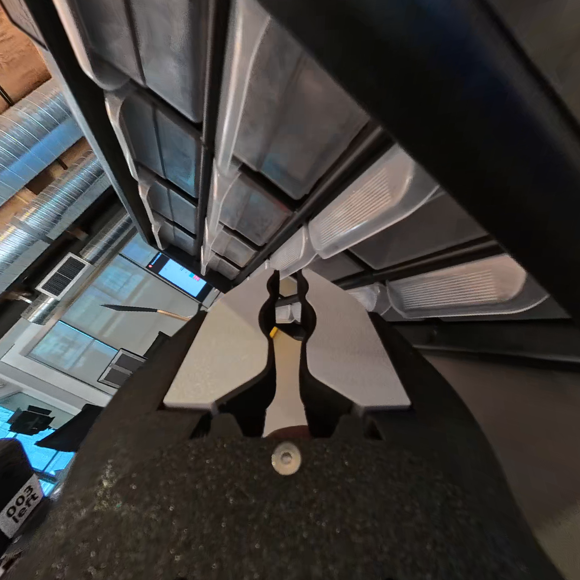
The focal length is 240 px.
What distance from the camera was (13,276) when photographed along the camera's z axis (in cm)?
268.8

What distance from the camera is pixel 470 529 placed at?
0.04 m

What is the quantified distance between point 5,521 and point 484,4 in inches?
16.24

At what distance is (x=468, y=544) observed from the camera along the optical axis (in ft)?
0.13

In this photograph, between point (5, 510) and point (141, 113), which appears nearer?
point (141, 113)

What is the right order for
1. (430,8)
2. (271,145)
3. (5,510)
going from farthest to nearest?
(5,510)
(271,145)
(430,8)

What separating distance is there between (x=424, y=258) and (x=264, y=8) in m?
0.08

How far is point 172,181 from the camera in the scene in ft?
0.45

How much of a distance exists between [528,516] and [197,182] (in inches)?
7.30

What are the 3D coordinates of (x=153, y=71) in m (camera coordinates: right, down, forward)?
(-0.044, -0.070, 0.078)

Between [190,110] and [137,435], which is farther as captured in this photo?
[190,110]

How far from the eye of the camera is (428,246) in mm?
85

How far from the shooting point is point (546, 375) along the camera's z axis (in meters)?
0.10

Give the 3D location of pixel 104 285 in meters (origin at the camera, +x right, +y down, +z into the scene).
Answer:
(-3.269, -0.088, 4.292)

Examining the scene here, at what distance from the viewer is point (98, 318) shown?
4205mm

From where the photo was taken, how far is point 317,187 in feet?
0.29

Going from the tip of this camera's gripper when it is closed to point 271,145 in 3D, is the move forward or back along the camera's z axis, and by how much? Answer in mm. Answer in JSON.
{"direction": "back", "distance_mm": 63}

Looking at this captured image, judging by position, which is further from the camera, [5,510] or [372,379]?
[5,510]

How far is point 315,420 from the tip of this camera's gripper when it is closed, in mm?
114

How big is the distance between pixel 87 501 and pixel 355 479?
51mm

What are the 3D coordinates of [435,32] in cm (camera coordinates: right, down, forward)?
(1.9, -3.4, 3.2)

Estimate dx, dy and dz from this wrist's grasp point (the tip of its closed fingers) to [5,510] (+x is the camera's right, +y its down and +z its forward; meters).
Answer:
(-0.253, 0.206, 0.074)

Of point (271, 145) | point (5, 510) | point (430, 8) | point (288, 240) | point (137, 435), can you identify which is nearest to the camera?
point (430, 8)

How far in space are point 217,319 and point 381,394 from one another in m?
0.06

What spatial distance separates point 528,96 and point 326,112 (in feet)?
0.14

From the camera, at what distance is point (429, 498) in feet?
0.14

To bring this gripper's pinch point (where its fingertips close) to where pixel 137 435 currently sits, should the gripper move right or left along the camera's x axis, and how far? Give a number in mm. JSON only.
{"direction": "left", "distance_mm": 34}
